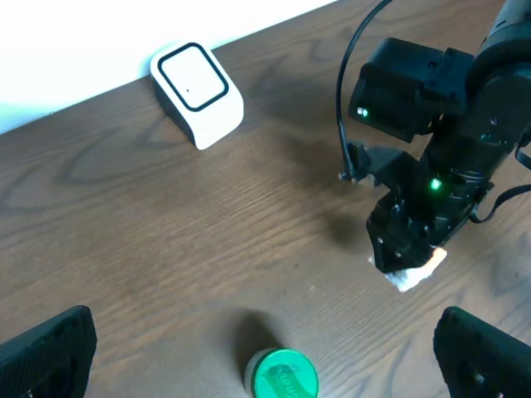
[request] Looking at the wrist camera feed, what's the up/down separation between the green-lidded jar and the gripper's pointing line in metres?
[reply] down: 0.240
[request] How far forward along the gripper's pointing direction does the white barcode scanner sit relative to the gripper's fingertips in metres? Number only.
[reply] 0.422
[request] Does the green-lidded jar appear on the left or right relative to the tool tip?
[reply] right
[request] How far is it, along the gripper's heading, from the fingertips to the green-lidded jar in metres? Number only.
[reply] 0.175
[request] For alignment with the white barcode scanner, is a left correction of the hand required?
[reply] yes
